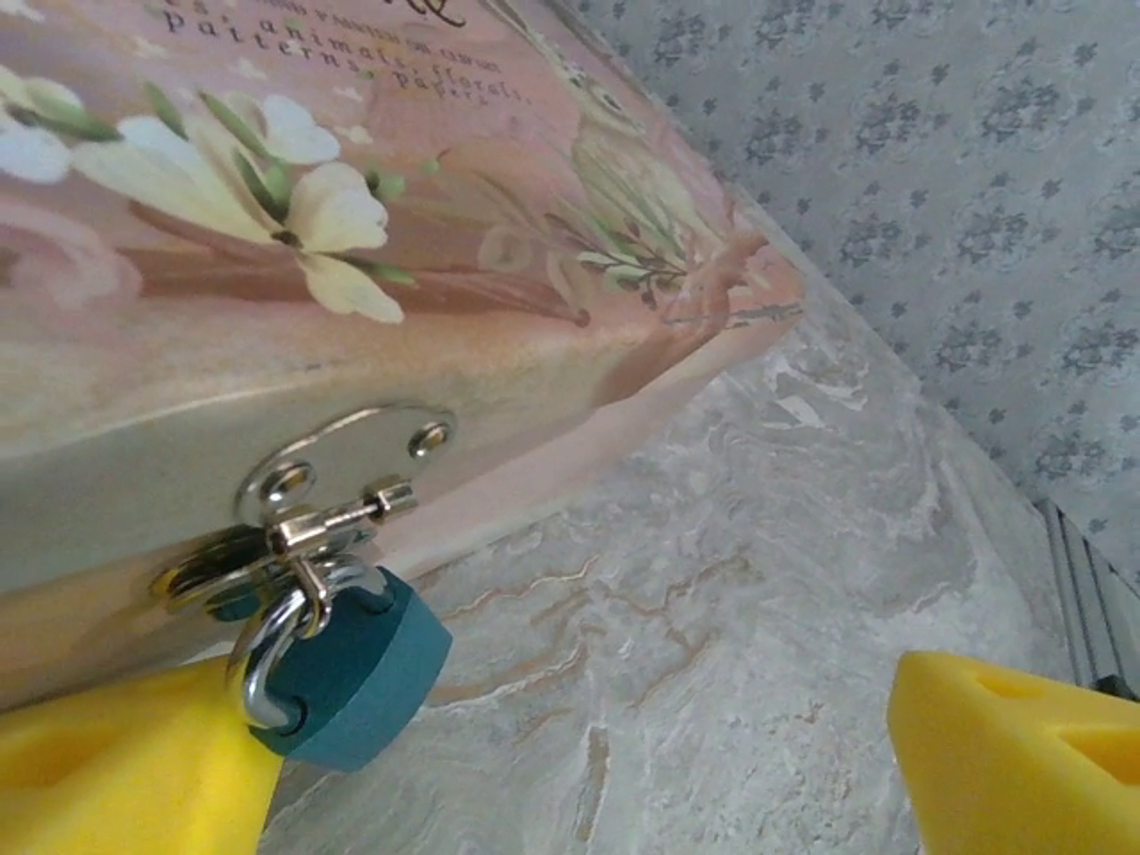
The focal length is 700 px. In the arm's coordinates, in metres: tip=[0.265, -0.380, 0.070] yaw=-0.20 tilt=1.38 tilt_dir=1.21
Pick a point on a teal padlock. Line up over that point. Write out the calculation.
Teal padlock: at (348, 677)
Going straight down, the gripper lands at: (387, 810)
Offset right in the image: about -0.029 m
Offset up in the image: about -0.006 m (as if seen from straight overhead; perspective puts the point's pixel above the landing spot)
Image right, in the arm's axes = (cos(yaw), sin(yaw)) = (cos(-0.20), sin(-0.20)) = (0.980, -0.199)
Image up, in the arm's axes = (-sin(yaw), cos(yaw)) = (0.199, 0.980)
Move = offset right * image right + offset up * image up = -0.029 * (0.980, -0.199) + (-0.006) * (0.199, 0.980) = (-0.030, 0.000) m
New position = tip + move = (0.265, -0.380) + (-0.030, 0.000) = (0.235, -0.380) m
Length of the move = sqrt((-0.030)^2 + 0.000^2) = 0.030 m
Lined up to begin with (within 0.02 m)? 0.030 >= 0.02, so no
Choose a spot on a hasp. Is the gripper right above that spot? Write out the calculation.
Hasp: at (323, 508)
Going straight down, the gripper lands at: (387, 810)
Offset right in the image: about -0.042 m
Offset up in the image: about 0.000 m
Image right, in the arm's axes = (cos(yaw), sin(yaw)) = (cos(-0.20), sin(-0.20)) = (0.980, -0.199)
Image up, in the arm's axes = (-sin(yaw), cos(yaw)) = (0.199, 0.980)
Move = offset right * image right + offset up * image up = -0.042 * (0.980, -0.199) + 0.000 * (0.199, 0.980) = (-0.041, 0.008) m
New position = tip + move = (0.265, -0.380) + (-0.041, 0.008) = (0.224, -0.372) m
Length of the move = sqrt((-0.041)^2 + 0.008^2) = 0.042 m
Lined up (within 0.02 m)? 0.042 >= 0.02, so no
